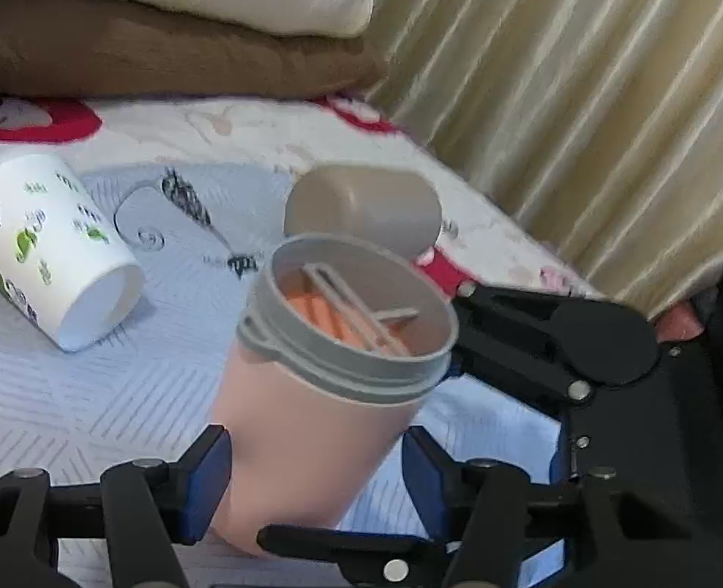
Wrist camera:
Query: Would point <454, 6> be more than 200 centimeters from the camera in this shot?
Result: no
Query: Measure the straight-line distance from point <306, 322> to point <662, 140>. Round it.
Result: 96 centimeters
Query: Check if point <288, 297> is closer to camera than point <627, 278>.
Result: yes
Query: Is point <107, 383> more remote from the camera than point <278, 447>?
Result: yes
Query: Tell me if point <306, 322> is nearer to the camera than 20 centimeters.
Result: yes
